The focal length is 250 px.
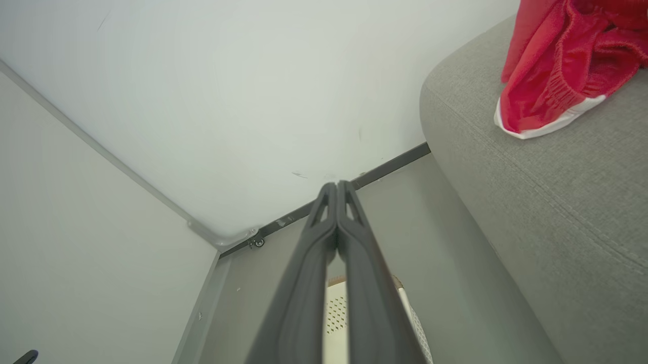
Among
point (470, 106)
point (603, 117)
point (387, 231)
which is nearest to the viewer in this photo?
point (603, 117)

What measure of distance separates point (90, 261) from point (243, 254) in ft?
1.76

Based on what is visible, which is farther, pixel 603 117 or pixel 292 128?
pixel 292 128

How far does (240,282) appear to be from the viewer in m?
1.00

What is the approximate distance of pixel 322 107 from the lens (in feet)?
2.58

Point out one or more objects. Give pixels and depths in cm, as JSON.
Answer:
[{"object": "seat", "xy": [557, 201], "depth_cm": 21.4}]

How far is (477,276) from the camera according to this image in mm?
543

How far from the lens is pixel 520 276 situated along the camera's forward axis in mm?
316

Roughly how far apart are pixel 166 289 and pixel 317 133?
2.440ft

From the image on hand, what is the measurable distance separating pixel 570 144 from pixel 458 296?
0.42 m

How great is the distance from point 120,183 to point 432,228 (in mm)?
1060

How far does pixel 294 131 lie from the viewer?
834 millimetres

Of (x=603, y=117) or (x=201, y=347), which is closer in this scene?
(x=603, y=117)

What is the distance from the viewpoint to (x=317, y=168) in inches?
36.45

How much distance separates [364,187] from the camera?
0.96m

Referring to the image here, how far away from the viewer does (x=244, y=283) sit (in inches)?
38.50

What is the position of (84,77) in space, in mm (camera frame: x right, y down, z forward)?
(-743, -383, 731)

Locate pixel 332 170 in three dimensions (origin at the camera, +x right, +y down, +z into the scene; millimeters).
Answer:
(28, -118, 931)
